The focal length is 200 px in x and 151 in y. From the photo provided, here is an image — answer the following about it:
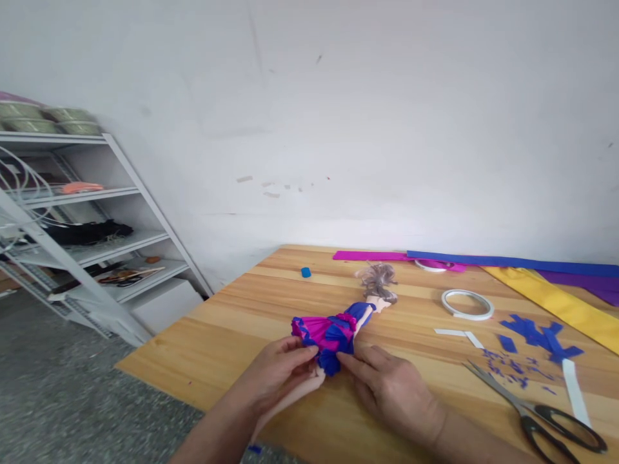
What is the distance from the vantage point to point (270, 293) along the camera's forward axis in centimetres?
56.4

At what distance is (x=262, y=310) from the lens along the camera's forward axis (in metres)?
0.505

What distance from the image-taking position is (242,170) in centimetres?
75.6

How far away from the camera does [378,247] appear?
0.697 m

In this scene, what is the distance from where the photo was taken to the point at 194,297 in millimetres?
1272

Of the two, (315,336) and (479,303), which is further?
(479,303)

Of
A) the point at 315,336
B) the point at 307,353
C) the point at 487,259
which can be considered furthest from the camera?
the point at 487,259

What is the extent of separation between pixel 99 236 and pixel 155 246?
49.9 cm

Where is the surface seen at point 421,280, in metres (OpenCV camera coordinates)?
(0.301, 0.172, 0.512)

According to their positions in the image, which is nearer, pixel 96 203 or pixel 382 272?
pixel 382 272

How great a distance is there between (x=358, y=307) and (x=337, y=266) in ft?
0.821

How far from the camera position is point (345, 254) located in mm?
703

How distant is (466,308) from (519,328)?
8.6 cm

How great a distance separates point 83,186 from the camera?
0.925 m

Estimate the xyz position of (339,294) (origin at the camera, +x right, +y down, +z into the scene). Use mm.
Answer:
(79, 213, 519)

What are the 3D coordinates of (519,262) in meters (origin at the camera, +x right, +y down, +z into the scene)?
(0.585, 0.112, 0.505)

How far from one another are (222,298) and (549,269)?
862 mm

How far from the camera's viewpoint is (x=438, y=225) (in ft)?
1.861

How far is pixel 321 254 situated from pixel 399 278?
0.283 m

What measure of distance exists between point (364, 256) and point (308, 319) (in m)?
0.377

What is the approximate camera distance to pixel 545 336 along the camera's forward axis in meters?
0.316

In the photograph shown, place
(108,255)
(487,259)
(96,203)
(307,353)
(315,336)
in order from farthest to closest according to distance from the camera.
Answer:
(96,203)
(108,255)
(487,259)
(315,336)
(307,353)

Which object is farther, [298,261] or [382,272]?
[298,261]
